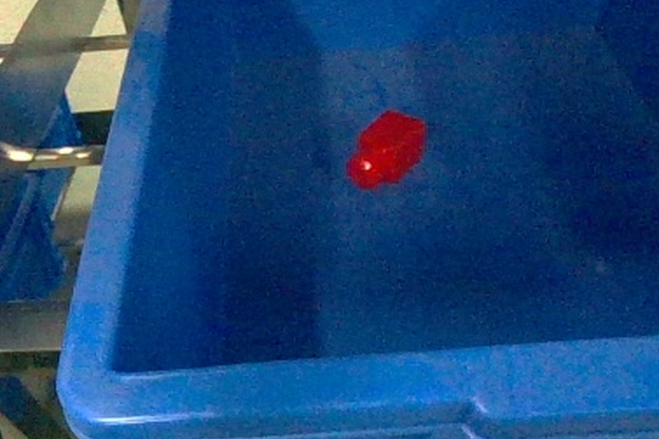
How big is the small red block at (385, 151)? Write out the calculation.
Physical size ≈ 6.7 cm
Edge pixels: (353, 184), (419, 118)
Size in the image = √((419 − 353)² + (184 − 118)²) = 93 px
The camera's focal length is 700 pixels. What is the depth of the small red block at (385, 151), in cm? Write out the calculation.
Distance from the camera = focal length × physical size / size in the image = 700 × 6.7 / 93 = 50.4 cm
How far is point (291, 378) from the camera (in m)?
0.200
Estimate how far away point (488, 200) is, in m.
0.486
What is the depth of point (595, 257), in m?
0.443
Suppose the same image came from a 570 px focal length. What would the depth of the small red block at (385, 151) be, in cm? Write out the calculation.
Distance from the camera = focal length × physical size / size in the image = 570 × 6.7 / 93 = 41.1 cm
